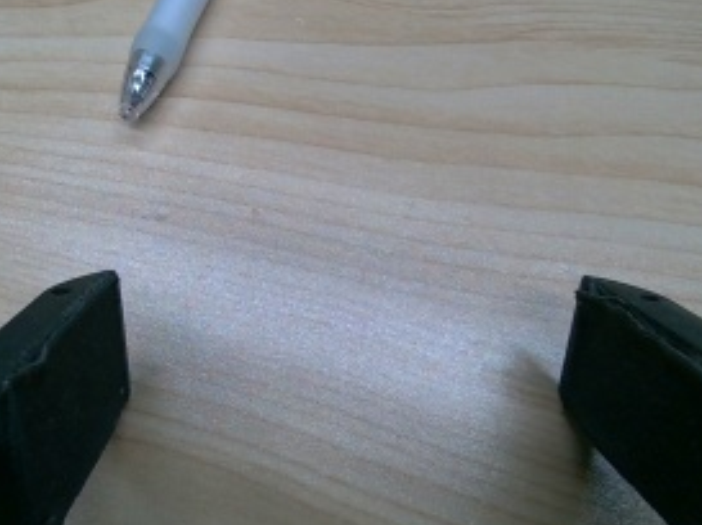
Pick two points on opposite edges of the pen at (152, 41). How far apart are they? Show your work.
True span: about 1.1 cm
Edges: (137, 34), (181, 56)
Span in the image = sqrt((181 - 137)^2 + (56 - 34)^2) = 49 px
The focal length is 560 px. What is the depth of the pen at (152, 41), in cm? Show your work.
Distance from the camera = focal length * true span / span in the image = 560 * 1.1 / 49 = 12.6 cm
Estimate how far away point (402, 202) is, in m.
0.12
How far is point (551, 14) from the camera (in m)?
0.15
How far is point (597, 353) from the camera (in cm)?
8.1
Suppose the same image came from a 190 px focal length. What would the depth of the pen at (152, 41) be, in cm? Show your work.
Distance from the camera = focal length * true span / span in the image = 190 * 1.1 / 49 = 4.3 cm
